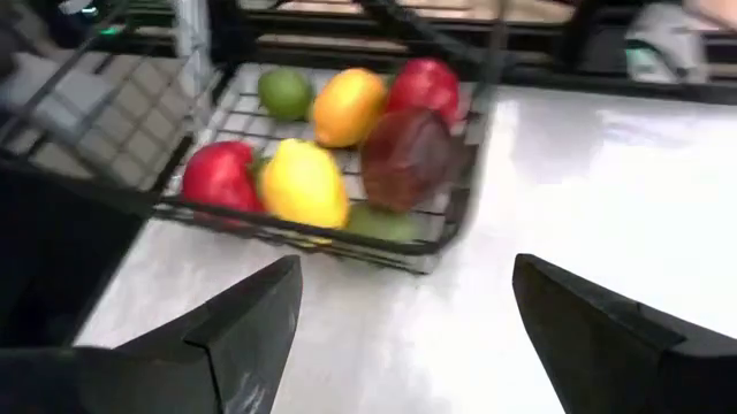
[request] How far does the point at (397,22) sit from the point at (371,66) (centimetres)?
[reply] 5.7 centimetres
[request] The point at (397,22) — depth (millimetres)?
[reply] 300 millimetres
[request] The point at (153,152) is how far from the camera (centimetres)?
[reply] 35.2 centimetres
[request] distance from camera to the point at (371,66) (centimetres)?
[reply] 35.0 centimetres
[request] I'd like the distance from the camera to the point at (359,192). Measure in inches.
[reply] 11.0 inches
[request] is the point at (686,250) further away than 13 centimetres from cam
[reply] yes
